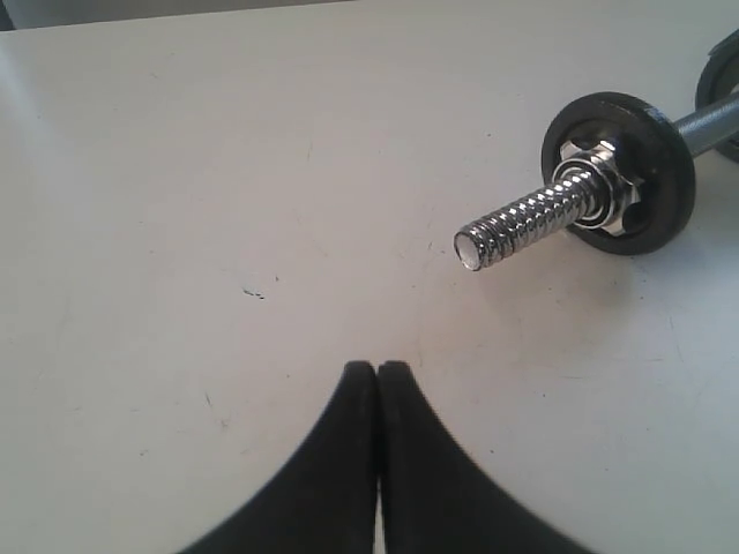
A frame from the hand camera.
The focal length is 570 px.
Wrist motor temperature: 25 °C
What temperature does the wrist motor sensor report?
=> The wrist motor temperature is 25 °C.
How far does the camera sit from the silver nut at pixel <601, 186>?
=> 29.4 centimetres
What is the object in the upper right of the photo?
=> A dumbbell
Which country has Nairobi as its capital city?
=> Kenya
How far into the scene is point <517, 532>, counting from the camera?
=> 6.2 centimetres
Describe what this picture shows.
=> A dumbbell with a threaded silver end and black weight plates lies on a pale, scuffed surface, with a dark pointed gripper at the bottom.
